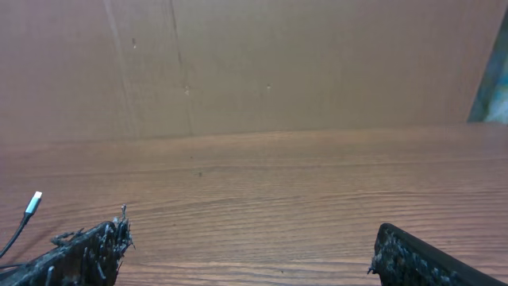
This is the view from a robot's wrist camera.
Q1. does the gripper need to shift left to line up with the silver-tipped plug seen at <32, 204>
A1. yes

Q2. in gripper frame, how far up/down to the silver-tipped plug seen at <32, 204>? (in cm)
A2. down 14.8 centimetres

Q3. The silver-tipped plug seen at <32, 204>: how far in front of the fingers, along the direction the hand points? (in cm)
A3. 20.3 centimetres

